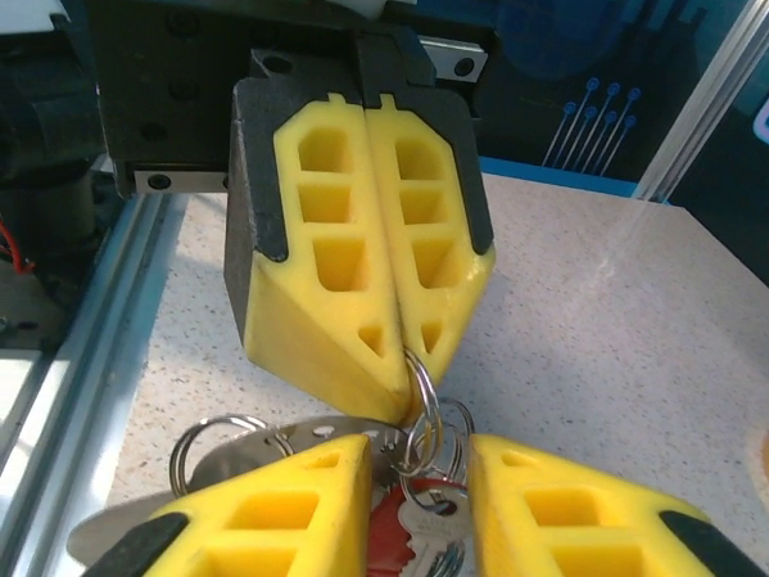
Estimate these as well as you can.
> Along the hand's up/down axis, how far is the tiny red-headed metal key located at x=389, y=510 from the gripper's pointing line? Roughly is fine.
Down: 13 mm.
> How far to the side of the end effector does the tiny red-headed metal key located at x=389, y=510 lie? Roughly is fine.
Left: 6 mm.
